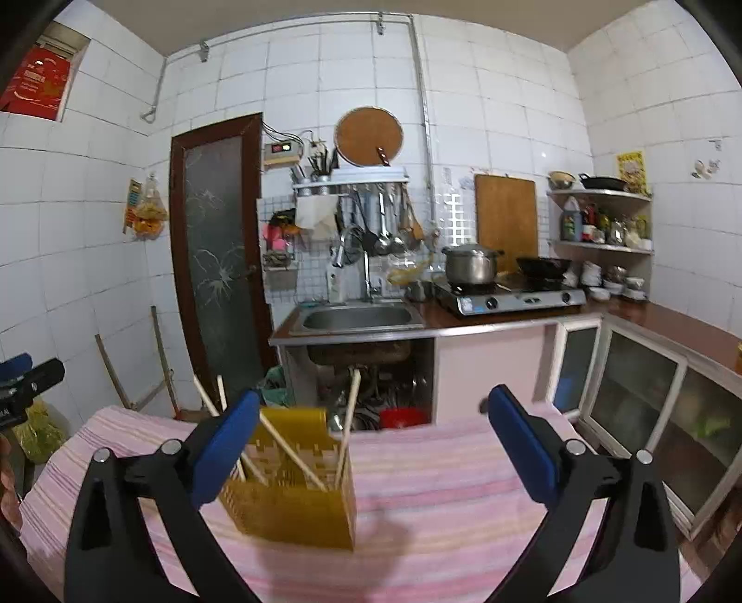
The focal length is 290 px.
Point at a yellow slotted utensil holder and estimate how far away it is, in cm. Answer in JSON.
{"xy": [297, 501], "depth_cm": 23.0}
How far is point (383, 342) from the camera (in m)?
1.12
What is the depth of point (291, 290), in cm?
155.2
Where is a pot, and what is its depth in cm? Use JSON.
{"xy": [471, 267], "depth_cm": 116.4}
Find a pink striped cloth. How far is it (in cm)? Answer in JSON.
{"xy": [441, 487], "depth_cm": 34.1}
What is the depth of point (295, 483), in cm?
30.9
